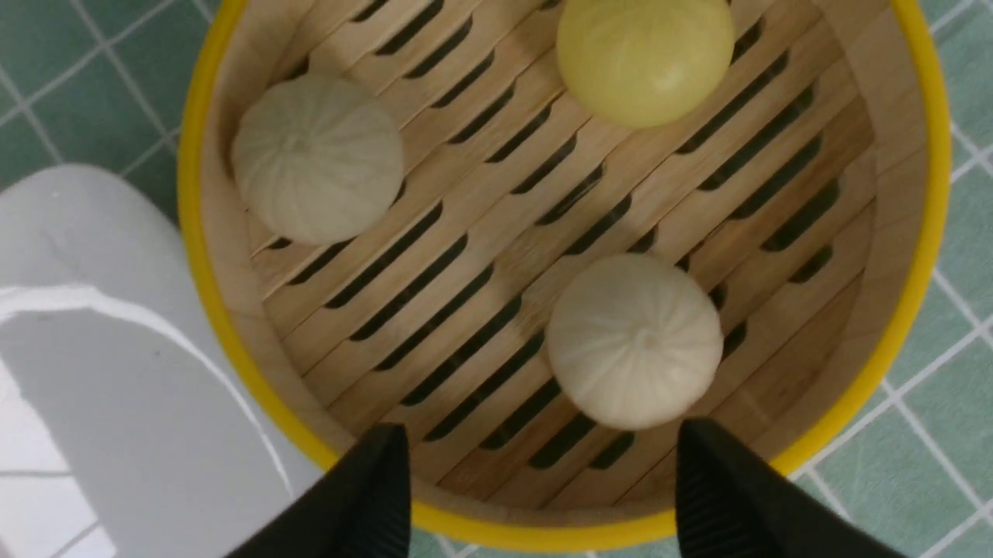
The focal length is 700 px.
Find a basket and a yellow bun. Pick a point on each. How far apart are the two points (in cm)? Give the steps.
Basket: at (780, 192), depth ≈ 24.0 cm
Yellow bun: at (646, 49), depth ≈ 21.2 cm
Difference across the image ≈ 6.4 cm
Depth difference = 24.0 - 21.2 = 2.8 cm
Total distance = √(difference across the image² + depth difference²) = √(6.4² + 2.8²) = 7.0 cm
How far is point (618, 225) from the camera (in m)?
0.24
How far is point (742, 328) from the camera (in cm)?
23.6
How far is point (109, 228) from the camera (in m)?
0.26
